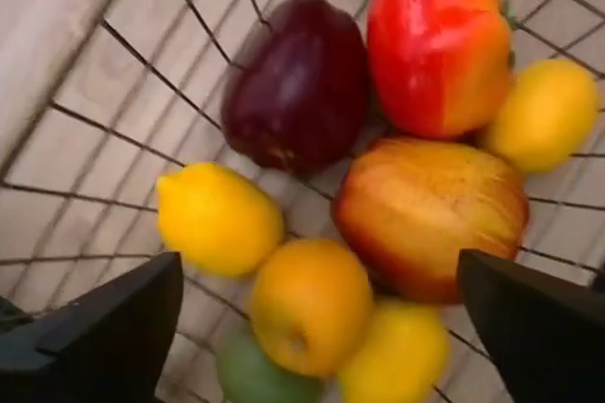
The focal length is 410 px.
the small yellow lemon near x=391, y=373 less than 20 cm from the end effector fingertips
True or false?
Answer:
true
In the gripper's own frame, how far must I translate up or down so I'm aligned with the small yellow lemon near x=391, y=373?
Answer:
8.4 cm down
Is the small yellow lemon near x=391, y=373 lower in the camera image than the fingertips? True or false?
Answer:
true
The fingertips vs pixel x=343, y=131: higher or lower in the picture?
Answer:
lower
